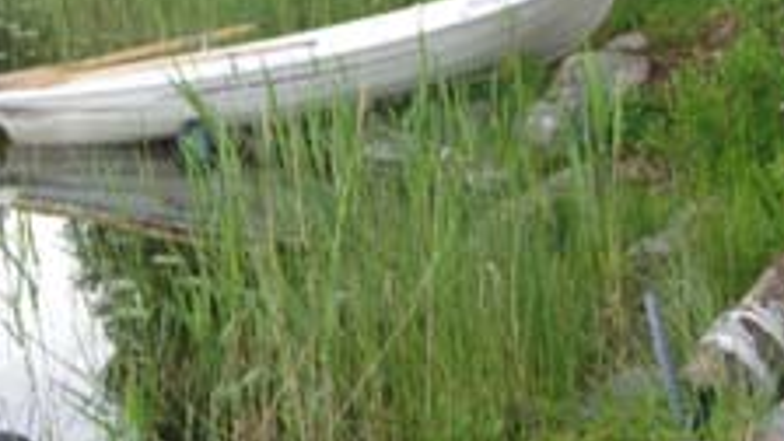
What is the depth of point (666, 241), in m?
5.781
